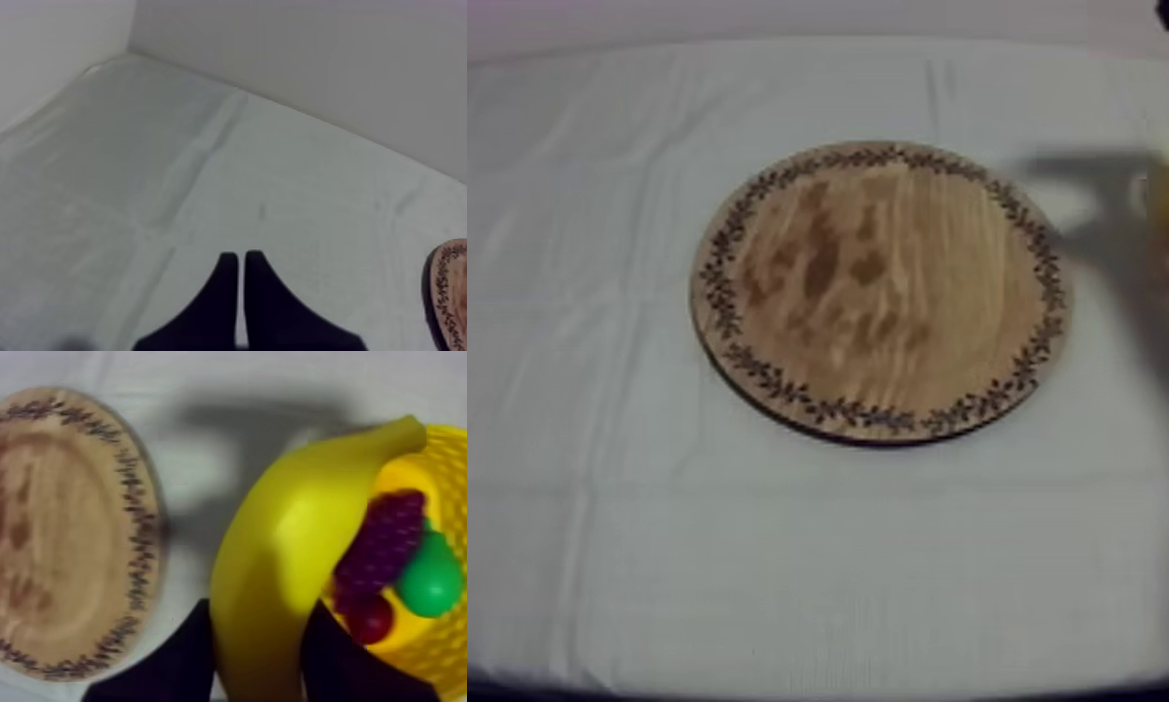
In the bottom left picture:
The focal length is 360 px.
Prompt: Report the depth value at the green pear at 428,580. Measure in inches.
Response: 10.8

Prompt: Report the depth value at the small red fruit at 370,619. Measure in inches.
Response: 10.9

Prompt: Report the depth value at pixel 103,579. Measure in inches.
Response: 13.2

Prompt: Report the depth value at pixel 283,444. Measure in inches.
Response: 12.7

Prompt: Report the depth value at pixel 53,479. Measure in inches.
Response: 13.1

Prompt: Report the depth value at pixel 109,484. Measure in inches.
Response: 12.8

